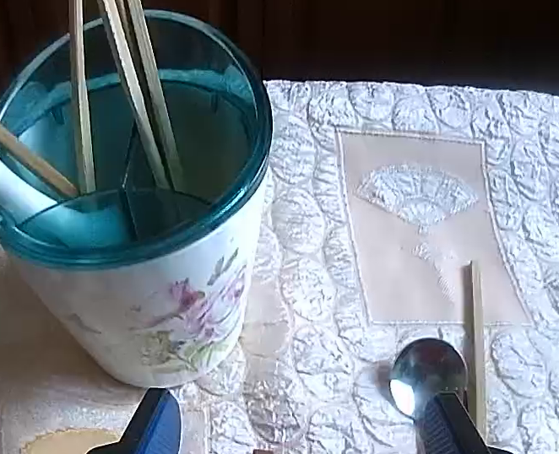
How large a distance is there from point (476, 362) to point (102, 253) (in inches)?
7.76

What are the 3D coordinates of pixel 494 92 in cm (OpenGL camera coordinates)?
(15.7, 10.2, -35.4)

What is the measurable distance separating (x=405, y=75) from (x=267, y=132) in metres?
0.847

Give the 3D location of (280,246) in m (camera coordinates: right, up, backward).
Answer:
(0.001, -0.012, -0.309)

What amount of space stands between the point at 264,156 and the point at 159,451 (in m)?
0.115

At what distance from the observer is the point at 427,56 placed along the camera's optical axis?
36.76 inches

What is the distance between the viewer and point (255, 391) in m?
0.246

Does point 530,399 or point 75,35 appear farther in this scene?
point 530,399

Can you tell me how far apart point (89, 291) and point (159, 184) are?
0.081 meters

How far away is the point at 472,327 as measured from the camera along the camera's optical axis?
0.273 m

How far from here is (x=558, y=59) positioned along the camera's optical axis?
0.944 metres

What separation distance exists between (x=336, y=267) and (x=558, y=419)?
153 mm

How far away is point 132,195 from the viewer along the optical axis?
0.201m

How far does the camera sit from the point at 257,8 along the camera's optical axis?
83.8 cm

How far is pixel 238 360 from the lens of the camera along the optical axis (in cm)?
26.0

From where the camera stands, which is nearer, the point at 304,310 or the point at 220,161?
the point at 220,161

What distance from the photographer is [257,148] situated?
0.191 m

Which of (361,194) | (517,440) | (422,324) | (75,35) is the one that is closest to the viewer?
(75,35)

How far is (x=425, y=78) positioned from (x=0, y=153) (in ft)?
2.996

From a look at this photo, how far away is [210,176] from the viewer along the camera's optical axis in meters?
0.236

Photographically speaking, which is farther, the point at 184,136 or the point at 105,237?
the point at 184,136

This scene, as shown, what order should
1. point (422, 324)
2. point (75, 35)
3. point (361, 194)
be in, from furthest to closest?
point (361, 194), point (422, 324), point (75, 35)

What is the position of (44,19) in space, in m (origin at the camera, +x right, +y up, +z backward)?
(-0.404, 0.365, -0.785)
